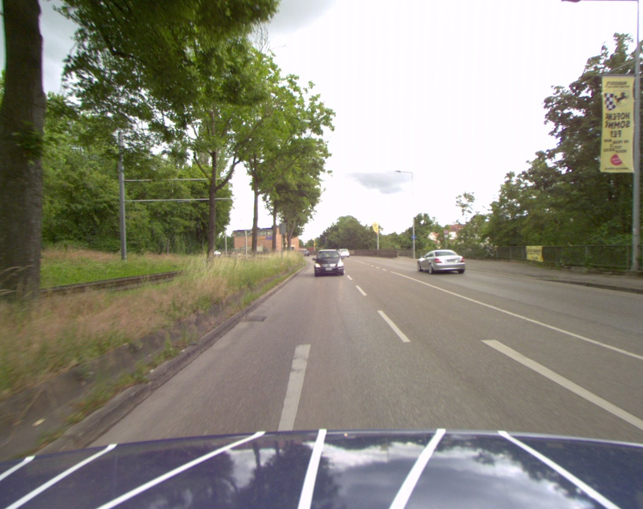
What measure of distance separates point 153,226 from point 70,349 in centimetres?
3553

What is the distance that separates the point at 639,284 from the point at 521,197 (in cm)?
1975

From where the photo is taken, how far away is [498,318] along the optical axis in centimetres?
791

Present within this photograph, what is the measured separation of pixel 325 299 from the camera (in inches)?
469

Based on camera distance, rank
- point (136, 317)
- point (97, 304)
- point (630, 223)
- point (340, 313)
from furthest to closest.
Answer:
point (630, 223) → point (340, 313) → point (97, 304) → point (136, 317)

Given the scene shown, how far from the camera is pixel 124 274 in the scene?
24709 mm

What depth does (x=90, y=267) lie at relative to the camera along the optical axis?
23.1 meters

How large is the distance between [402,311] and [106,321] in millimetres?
6707

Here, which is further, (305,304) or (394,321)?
(305,304)

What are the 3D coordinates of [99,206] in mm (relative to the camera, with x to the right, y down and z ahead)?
(-16827, -3659, 26644)

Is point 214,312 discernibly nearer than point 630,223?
Yes

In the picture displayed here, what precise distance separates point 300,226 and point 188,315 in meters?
44.7

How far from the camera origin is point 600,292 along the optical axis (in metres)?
10.9

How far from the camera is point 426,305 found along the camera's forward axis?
9.95 m

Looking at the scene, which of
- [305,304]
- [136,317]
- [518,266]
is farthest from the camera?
[518,266]

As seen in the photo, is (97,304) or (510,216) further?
(510,216)

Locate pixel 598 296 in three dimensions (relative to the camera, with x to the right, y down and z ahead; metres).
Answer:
(8.13, 1.23, 10.25)

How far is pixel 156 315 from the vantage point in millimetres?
5644

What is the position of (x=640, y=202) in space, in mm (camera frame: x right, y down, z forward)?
(11896, -1929, 13003)

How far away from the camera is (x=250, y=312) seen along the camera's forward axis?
921 cm

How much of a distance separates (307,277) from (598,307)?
15.4m

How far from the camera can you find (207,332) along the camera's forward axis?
6557mm

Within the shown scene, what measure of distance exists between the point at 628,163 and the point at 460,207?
104 feet
